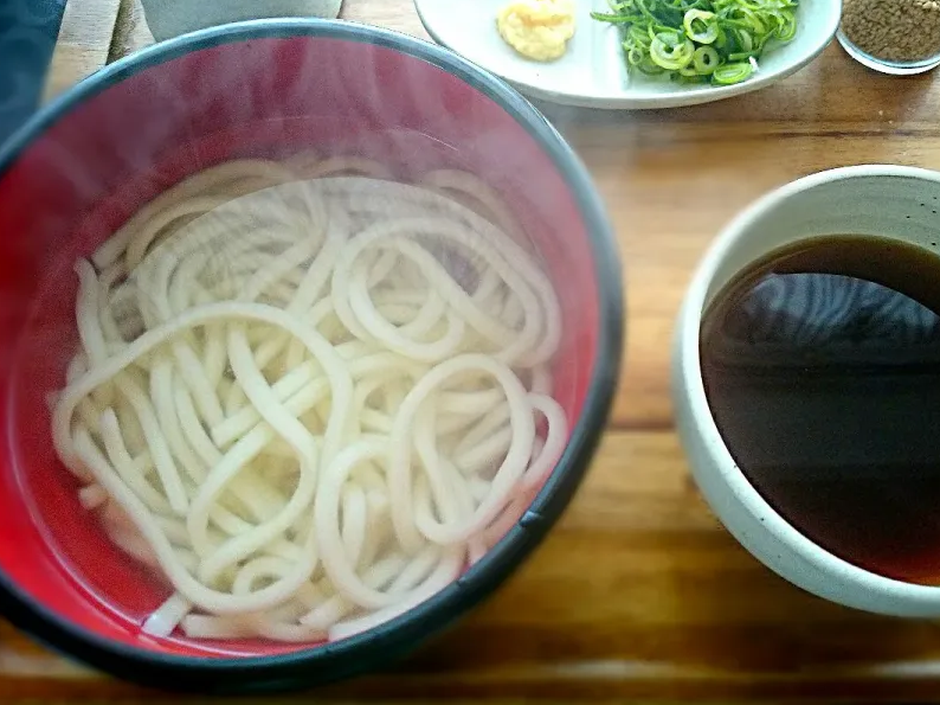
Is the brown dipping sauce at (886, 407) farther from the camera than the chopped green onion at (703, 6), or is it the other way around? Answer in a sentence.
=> Looking at the brown dipping sauce at (886, 407) and the chopped green onion at (703, 6), the one further back is the chopped green onion.
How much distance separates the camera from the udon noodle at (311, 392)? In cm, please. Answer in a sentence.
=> From where the picture was taken, the udon noodle at (311, 392) is about 37.8cm away.
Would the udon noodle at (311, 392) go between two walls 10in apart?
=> yes
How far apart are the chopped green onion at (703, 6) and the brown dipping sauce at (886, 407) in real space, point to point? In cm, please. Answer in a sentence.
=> Taking depth into account, the chopped green onion at (703, 6) and the brown dipping sauce at (886, 407) are 16.9cm apart.
